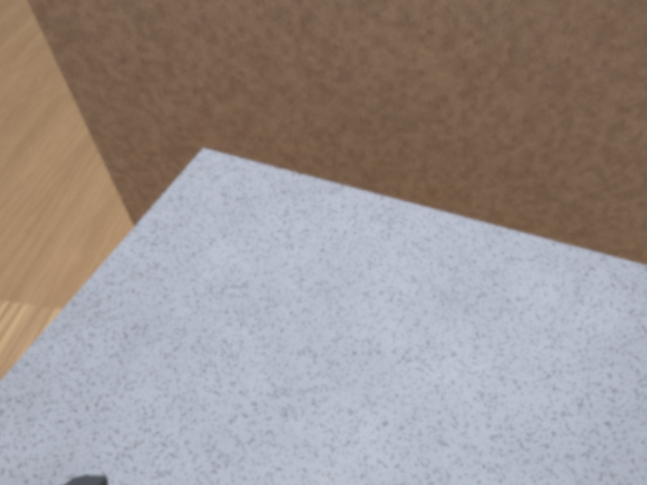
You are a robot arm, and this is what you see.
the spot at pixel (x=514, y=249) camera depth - 41 centimetres.
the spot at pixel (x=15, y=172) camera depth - 188 centimetres.
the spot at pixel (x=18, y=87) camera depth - 220 centimetres.
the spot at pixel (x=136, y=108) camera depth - 71 centimetres.
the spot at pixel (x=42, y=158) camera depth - 192 centimetres.
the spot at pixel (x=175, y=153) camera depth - 75 centimetres.
